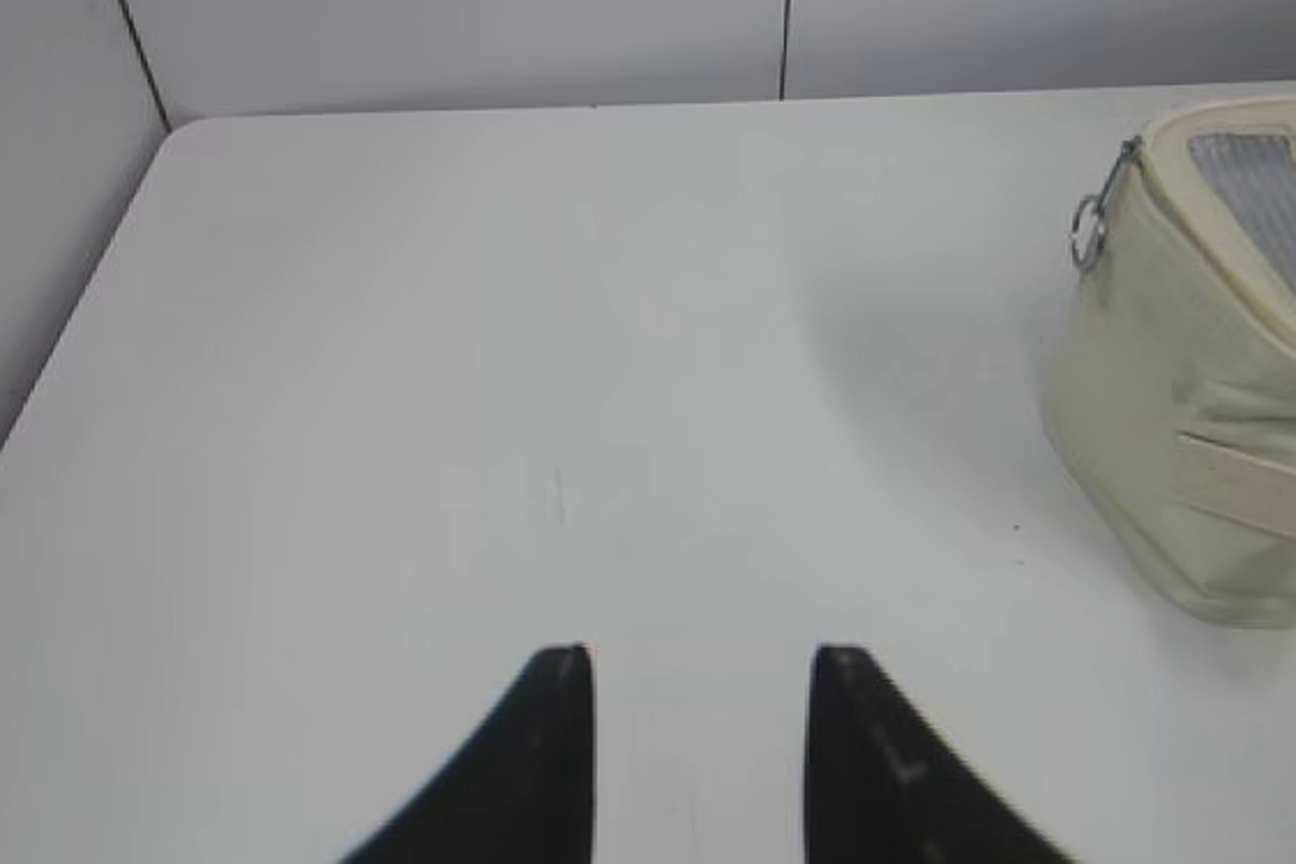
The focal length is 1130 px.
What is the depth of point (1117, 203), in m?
0.429
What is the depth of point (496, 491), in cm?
48.8
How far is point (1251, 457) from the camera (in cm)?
39.2
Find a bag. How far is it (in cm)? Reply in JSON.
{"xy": [1227, 408], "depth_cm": 38.6}
